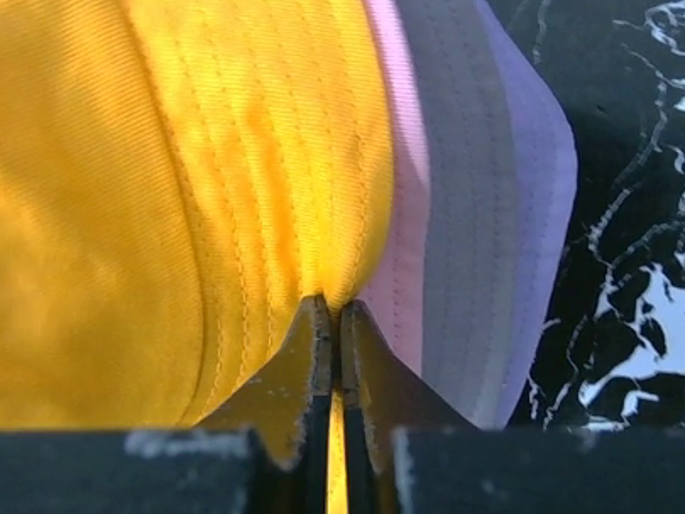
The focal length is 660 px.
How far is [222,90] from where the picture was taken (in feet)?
0.416

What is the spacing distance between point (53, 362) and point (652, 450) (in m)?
0.115

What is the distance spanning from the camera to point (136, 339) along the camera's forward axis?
0.130 metres

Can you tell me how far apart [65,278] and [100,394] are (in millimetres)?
24

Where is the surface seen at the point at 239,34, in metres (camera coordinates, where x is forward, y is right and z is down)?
(0.127, -0.020, -0.043)

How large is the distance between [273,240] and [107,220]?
0.104 feet

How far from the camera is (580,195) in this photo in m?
0.266

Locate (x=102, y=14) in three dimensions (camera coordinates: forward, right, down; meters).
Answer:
(0.122, -0.045, -0.046)

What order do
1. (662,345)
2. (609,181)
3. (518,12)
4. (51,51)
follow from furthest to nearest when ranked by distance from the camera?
1. (518,12)
2. (609,181)
3. (662,345)
4. (51,51)

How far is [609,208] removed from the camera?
0.258m

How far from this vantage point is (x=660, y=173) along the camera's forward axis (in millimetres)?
248

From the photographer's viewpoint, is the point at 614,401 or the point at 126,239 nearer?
the point at 126,239

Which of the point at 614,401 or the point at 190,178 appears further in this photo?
the point at 614,401

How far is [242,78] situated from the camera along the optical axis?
0.416ft

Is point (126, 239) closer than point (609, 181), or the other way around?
point (126, 239)

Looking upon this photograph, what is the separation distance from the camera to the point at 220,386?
140mm

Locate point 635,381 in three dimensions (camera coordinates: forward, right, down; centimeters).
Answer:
(24.2, 10.7, 4.5)

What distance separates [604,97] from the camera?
267 millimetres

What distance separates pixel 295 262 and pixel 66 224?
0.144 feet

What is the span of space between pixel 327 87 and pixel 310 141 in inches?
0.44

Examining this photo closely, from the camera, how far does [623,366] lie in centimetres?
24.5

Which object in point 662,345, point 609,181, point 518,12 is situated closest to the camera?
point 662,345

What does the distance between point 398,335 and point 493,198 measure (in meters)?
0.040
